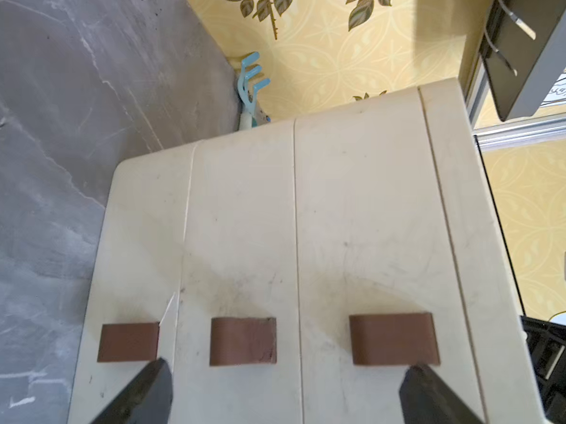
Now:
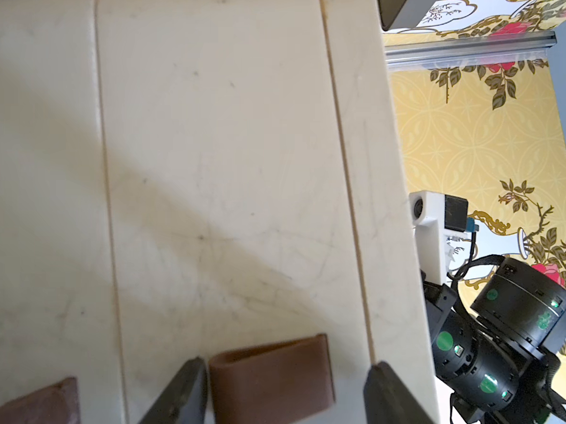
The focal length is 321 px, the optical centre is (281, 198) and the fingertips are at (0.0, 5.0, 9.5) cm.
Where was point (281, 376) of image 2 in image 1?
[397, 331]
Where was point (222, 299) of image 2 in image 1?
[358, 282]
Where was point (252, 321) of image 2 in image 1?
[377, 298]
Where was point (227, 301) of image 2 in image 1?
[361, 284]
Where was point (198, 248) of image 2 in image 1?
[344, 250]
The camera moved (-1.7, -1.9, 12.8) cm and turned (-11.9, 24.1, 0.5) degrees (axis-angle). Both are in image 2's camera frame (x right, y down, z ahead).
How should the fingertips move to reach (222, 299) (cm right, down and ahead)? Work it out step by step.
In image 1: (358, 282)
Lens distortion: small
Without the rotation = (358, 282) rotated by (11.9, -24.1, -0.5) degrees = (221, 212)
Parallax in y = 212 − 299 = -87 px
Pixels from centre = 212 − 198 = 14 px
Depth = (focal length × move down − pixels from centre × move ahead) ÷ parallax = (321 × (-1.9) − 14 × 12.8) ÷ (-87) = (-609.9 − 179.2) ÷ (-87) = -789.1 ÷ (-87) = 9.1 cm
Right of the camera ≈ -1.7 cm
Down from the camera ≈ 2.7 cm
From the fingertips = (right, down, depth) − fingertips = (-1.7, 2.7, 9.1) − (0.0, 5.0, 9.5) = (-1.7, -2.3, -0.4) cm
Would closing now pinch that exact spot? no
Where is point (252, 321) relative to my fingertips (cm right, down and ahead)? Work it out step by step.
In image 1: (377, 298)
Lens distortion: small
Without the rotation = (377, 298) rotated by (11.9, -24.1, -0.5) degrees = (238, 225)
Parallax in y = 225 − 321 = -96 px
Pixels from centre = 225 − 198 = 27 px
Depth = (focal length × move down − pixels from centre × move ahead) ÷ parallax = (321 × (-1.9) − 27 × 12.8) ÷ (-96) = (-609.9 − 345.6) ÷ (-96) = -955.5 ÷ (-96) = 10.0 cm
Right of the camera ≈ -0.9 cm
Down from the camera ≈ 3.6 cm
From the fingertips = (right, down, depth) − fingertips = (-0.9, 3.6, 10.0) − (0.0, 5.0, 9.5) = (-0.9, -1.4, 0.5) cm
Would closing now pinch that exact spot? maybe
